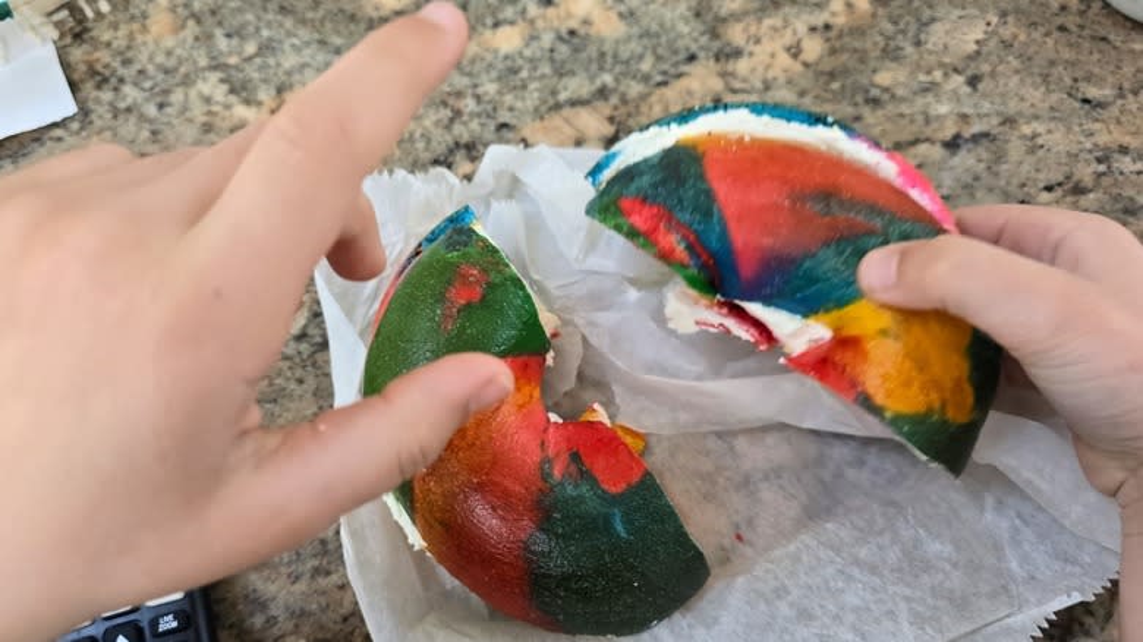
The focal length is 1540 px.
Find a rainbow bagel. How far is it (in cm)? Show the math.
Pixel: (525, 460)
Edges: (411, 258), (624, 633)
Span in the image = √((624 - 411)² + (633 - 258)²) = 431 px
Physical span ≈ 10.5 cm
Distance = focal length × physical span / span in the image = 1540 × 10.5 / 431 = 37.5 cm
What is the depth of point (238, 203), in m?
0.273
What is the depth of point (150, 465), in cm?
26.8
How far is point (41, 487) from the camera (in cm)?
26.7
